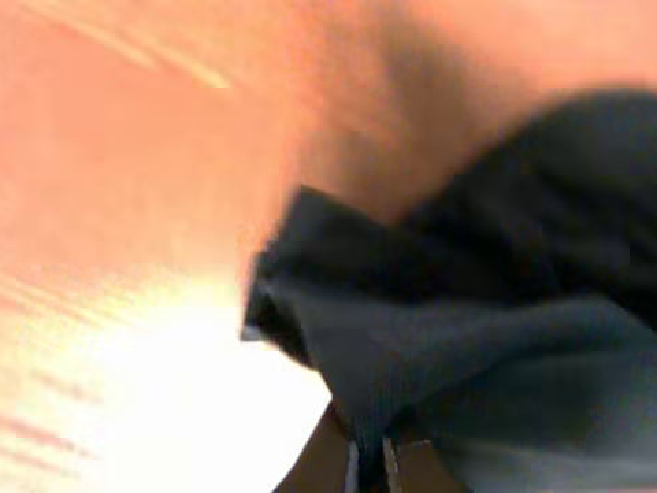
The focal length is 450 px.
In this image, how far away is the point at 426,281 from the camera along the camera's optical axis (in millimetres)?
311

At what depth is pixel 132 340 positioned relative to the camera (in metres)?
0.307

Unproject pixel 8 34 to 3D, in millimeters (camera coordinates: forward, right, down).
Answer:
(317, -213, -142)

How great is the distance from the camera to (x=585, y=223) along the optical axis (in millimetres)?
322

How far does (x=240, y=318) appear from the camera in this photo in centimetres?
31.3

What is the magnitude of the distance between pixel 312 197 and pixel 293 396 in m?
0.140

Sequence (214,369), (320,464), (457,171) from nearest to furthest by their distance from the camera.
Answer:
(320,464) < (214,369) < (457,171)

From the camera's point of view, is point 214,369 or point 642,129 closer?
point 214,369

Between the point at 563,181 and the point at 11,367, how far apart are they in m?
0.404

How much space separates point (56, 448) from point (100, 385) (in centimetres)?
4.6

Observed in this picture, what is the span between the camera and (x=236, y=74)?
0.327 m

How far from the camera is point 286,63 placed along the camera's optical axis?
0.330 meters

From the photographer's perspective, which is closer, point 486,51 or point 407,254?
point 407,254

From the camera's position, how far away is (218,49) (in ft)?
1.073

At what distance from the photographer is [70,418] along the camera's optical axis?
0.301 meters

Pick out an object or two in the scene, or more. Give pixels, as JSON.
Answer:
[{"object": "cloth", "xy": [477, 343]}]

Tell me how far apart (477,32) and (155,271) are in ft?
0.992

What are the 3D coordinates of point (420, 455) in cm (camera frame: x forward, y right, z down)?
(6.2, 1.3, 3.0)
